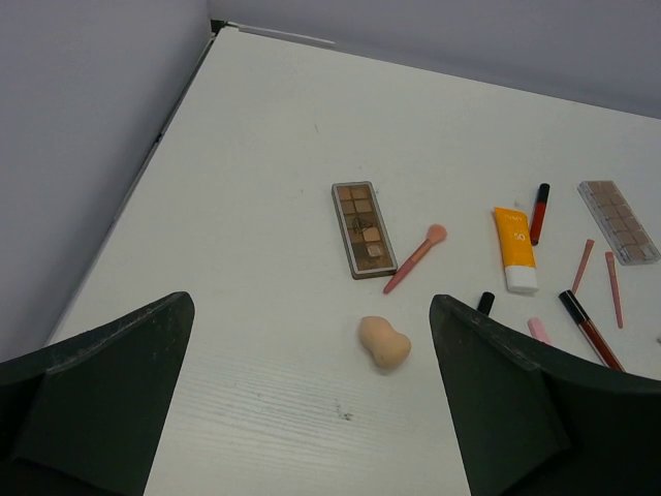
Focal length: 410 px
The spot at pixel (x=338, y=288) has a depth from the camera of 439 mm.
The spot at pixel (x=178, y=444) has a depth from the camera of 347 mm.
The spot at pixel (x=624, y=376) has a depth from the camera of 73 mm.
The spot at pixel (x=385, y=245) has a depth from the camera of 467 mm.
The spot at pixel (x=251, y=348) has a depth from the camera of 396 mm.
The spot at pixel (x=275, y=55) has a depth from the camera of 639 mm.
